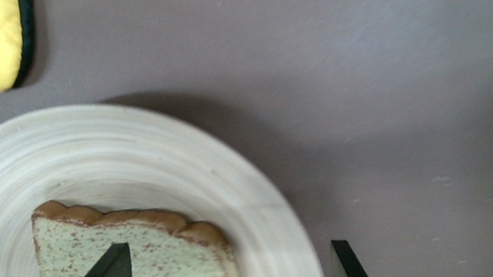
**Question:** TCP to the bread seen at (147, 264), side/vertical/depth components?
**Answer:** Left by 6.3 centimeters; down by 4.7 centimeters; forward by 6.9 centimeters.

